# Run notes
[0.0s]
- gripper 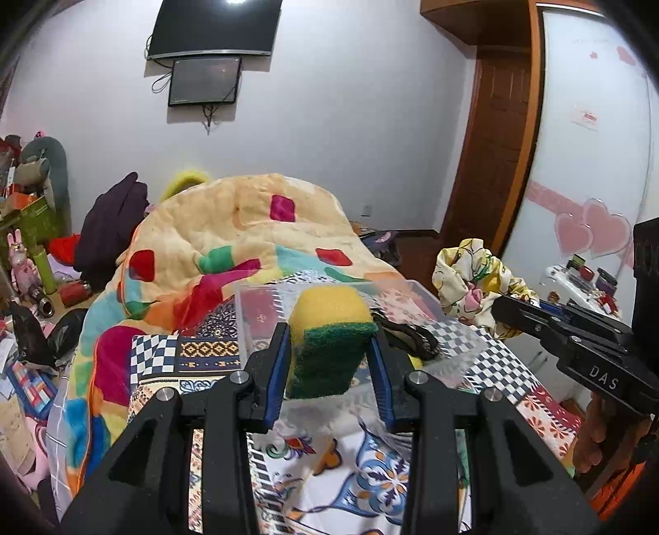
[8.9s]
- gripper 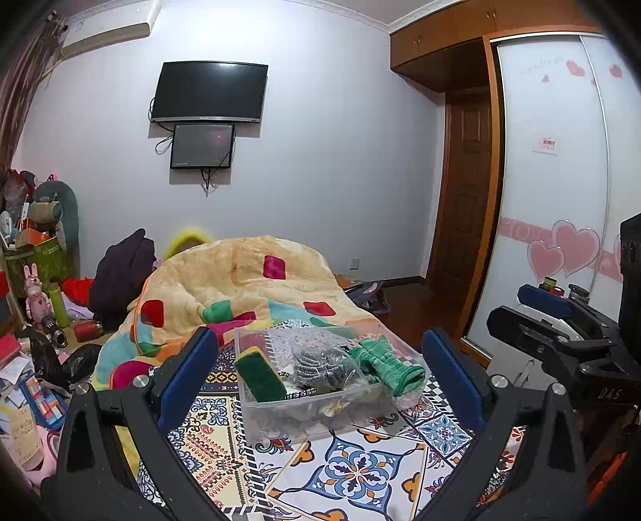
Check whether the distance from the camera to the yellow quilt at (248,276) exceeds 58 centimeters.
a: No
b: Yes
b
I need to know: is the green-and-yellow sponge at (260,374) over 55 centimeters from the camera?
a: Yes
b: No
b
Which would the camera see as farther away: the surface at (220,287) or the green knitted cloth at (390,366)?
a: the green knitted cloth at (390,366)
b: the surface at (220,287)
b
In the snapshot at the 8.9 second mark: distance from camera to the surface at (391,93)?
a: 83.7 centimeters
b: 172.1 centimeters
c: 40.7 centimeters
b
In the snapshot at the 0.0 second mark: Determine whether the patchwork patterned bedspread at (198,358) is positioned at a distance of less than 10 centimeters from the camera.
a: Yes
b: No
b
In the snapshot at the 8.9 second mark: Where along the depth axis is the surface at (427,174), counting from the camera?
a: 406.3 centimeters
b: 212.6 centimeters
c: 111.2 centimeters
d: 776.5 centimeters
b
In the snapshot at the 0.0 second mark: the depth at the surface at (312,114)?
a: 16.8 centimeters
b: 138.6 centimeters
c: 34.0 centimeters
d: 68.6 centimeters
b
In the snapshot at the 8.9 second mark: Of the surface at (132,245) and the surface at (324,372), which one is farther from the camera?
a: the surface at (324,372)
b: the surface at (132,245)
b
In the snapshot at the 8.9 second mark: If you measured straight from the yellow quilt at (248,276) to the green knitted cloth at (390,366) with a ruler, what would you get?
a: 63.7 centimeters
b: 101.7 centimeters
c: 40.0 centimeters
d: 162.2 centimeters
a
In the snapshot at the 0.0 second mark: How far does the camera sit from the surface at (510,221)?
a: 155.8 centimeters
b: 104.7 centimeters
b
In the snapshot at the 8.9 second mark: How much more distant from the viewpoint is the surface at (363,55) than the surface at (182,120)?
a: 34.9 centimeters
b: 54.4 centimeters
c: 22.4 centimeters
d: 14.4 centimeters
a
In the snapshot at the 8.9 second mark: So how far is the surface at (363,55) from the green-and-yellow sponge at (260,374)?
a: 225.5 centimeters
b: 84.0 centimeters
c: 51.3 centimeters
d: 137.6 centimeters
a
